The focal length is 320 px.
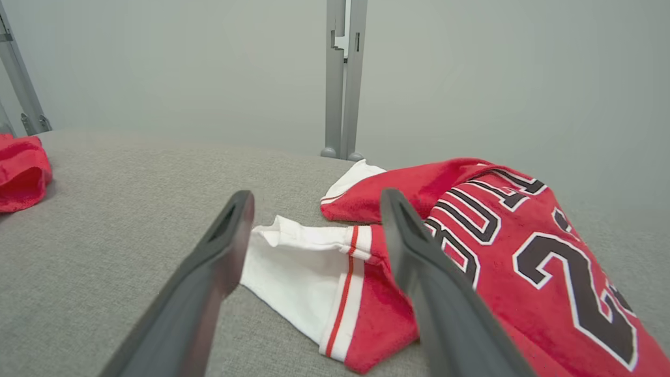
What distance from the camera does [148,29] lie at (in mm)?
739

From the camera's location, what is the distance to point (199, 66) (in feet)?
2.49

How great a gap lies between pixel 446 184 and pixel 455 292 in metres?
0.23

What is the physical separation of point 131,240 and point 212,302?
0.27m

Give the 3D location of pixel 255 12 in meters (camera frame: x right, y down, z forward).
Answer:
(-0.170, -0.381, 0.663)

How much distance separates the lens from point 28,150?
15.37 inches

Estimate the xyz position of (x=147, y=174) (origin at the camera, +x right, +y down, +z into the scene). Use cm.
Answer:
(-24.0, -1.7, 38.9)

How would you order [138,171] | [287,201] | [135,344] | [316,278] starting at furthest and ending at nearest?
[138,171] → [287,201] → [316,278] → [135,344]

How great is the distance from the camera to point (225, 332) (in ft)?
0.72

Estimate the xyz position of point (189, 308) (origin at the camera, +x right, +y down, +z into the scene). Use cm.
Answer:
(-3.1, 2.6, 6.8)

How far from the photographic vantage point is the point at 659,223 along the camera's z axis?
0.37 m

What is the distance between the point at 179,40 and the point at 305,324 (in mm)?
773

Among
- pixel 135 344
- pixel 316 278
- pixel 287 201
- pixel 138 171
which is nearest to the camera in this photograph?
pixel 135 344

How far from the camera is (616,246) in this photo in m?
0.33

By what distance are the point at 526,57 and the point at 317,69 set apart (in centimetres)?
39.8

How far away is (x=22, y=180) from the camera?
0.32 metres

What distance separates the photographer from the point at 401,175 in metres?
0.30

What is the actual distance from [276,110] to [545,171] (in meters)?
0.60

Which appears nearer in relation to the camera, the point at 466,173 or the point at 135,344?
the point at 135,344

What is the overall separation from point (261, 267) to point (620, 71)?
0.69 metres

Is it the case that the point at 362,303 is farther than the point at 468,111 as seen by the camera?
No

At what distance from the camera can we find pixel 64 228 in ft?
0.97

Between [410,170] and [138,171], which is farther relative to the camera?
[138,171]
